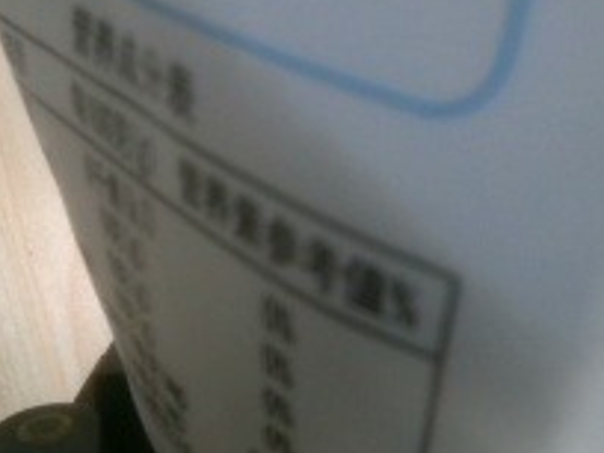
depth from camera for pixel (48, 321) About 17.1 cm.
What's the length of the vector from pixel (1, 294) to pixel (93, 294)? I'd say 3.2 cm.
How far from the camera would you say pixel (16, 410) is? Roughly 15.2 cm.
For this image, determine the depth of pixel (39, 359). Roughly 16.4 cm from the viewpoint.
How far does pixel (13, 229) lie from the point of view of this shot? Depth: 17.1 cm.
